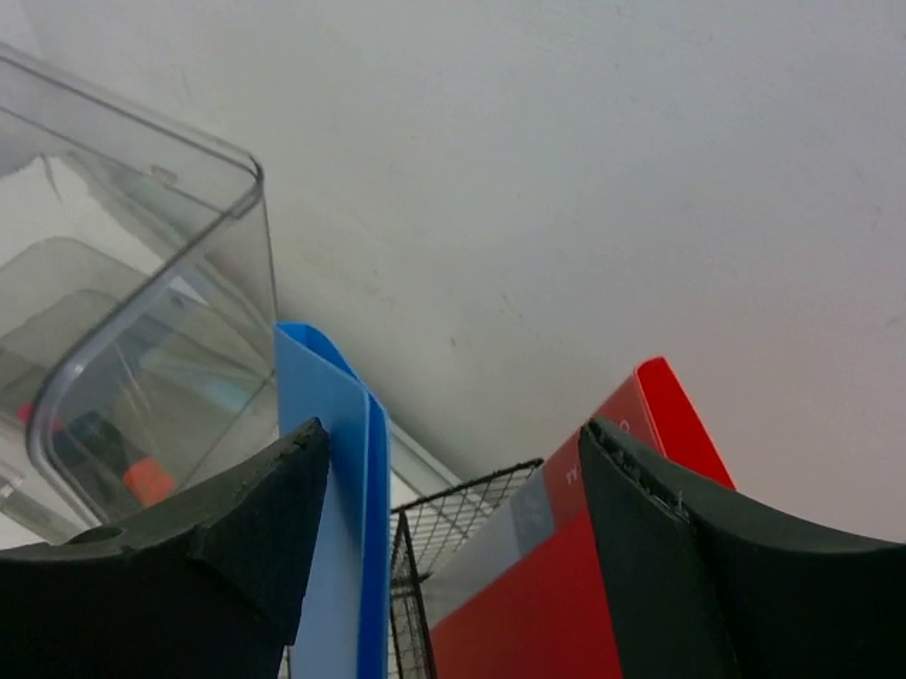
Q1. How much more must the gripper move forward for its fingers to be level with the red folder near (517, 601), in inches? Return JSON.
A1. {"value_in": 0.4}

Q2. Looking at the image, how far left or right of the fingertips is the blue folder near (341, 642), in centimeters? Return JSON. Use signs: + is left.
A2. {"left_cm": 2.6}

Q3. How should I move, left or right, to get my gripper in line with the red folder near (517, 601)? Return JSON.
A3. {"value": "right"}

